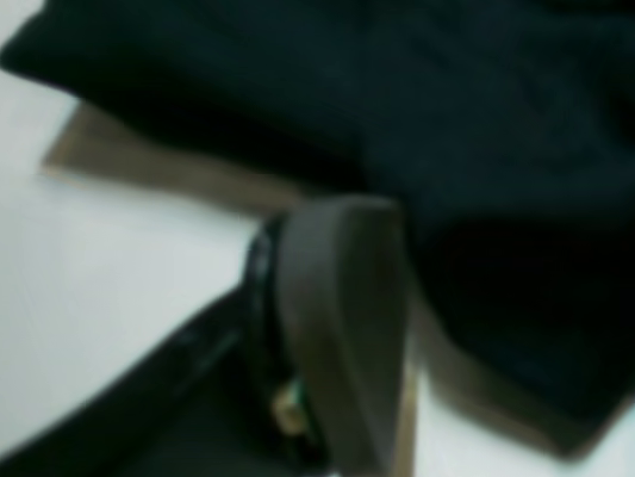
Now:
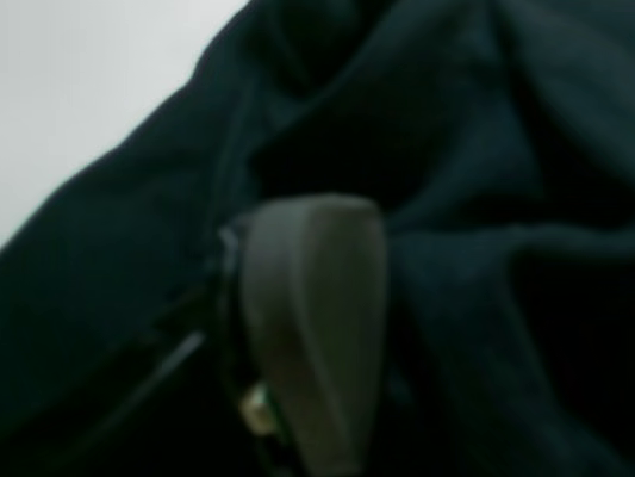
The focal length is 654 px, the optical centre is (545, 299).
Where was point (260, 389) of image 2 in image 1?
on the gripper
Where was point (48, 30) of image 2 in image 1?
out of view
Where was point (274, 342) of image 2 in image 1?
on the gripper
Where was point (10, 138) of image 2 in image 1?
out of view
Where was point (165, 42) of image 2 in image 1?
out of view
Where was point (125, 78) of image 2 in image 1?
out of view
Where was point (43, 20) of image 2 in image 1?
out of view
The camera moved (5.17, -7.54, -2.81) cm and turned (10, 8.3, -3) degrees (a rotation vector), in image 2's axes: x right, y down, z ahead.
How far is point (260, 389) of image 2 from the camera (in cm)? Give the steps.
In image 1: it moves with the camera, so can't triangulate
Estimated depth ≈ 7.9 cm
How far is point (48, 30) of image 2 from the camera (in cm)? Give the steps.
In image 1: out of view, so can't triangulate
Estimated depth ≈ 27.8 cm
